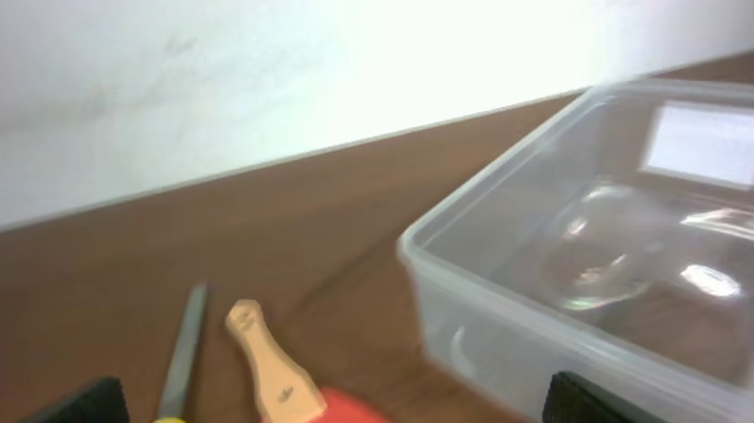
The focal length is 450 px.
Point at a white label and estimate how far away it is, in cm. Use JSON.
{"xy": [710, 145], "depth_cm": 37.1}
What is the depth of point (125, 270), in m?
0.46
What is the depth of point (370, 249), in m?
0.42
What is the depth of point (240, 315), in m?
0.35
